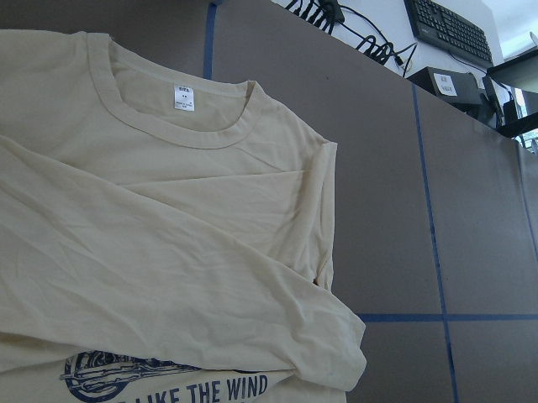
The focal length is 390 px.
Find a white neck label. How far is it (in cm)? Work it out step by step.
Position in the image: (184, 97)
Edge pixels: (184, 86), (184, 110)
Size in pixels = 110 - 86 = 24 px
True size ≈ 2.5 cm
Depth = focal length × true size / size in pixels = 390 × 2.5 / 24 = 40.6 cm
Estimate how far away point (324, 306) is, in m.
0.41
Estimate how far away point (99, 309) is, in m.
0.29
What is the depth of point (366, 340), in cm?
46.2
